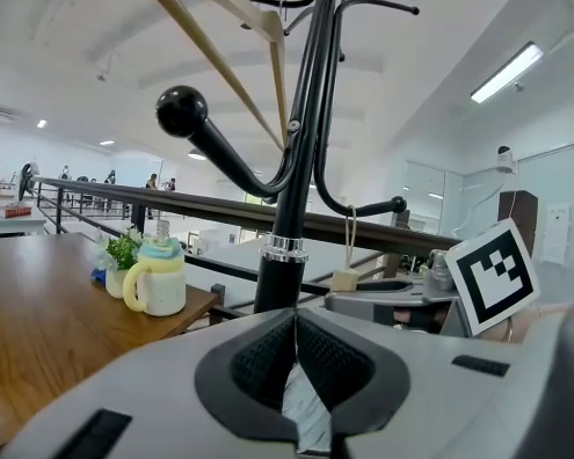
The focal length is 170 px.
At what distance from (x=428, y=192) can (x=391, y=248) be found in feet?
10.740

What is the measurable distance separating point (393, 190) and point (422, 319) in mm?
3256

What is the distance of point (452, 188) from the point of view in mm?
2535

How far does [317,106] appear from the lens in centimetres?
16.4

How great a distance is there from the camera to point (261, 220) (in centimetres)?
54.1

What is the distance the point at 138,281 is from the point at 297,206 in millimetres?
391

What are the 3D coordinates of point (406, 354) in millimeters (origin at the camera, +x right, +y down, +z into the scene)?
(43, 46, 49)

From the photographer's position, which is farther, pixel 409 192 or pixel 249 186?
pixel 409 192

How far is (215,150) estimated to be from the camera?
7.7 centimetres

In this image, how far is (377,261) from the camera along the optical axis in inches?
73.75

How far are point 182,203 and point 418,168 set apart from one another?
11.829ft

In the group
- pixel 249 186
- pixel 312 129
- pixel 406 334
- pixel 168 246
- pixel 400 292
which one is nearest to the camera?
pixel 406 334

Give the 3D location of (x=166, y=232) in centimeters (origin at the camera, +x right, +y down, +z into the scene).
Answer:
(-28.4, 0.8, 37.0)

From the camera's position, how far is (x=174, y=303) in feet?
1.196

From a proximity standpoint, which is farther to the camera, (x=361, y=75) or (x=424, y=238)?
(x=361, y=75)

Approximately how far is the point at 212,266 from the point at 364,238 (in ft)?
1.718

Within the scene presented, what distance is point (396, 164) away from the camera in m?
2.641

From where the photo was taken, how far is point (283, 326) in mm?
89

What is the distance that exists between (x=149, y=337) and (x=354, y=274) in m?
0.407

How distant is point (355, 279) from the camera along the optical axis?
186 mm

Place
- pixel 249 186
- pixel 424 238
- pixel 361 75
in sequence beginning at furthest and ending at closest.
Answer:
pixel 361 75, pixel 424 238, pixel 249 186

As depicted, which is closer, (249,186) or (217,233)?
(249,186)

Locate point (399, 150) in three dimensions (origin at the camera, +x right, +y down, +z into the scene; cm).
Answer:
(194.0, -138.2, 254.5)
